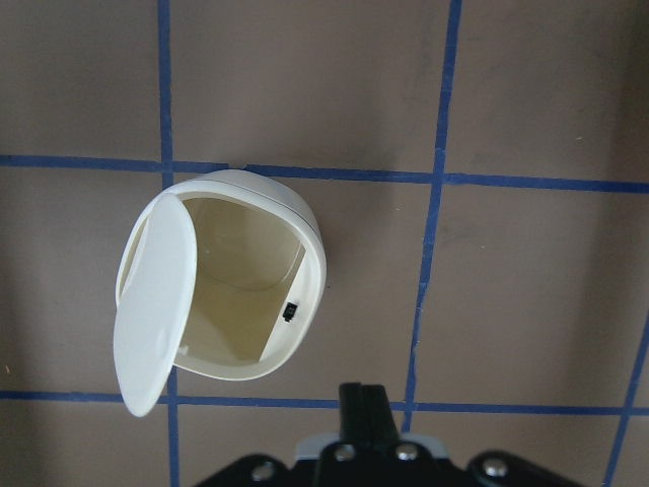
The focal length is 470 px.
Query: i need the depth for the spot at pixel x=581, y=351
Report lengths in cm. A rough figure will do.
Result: Roughly 48 centimeters from the viewpoint.
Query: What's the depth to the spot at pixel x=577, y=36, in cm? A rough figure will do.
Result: 40 centimeters.
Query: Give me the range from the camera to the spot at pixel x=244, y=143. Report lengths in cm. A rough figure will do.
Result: Its depth is about 41 centimeters.
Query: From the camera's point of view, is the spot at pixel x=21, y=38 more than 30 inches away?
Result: No.
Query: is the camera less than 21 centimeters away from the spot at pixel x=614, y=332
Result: No.
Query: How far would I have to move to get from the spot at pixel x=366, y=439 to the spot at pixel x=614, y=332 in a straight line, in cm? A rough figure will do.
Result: I get 46 centimeters.
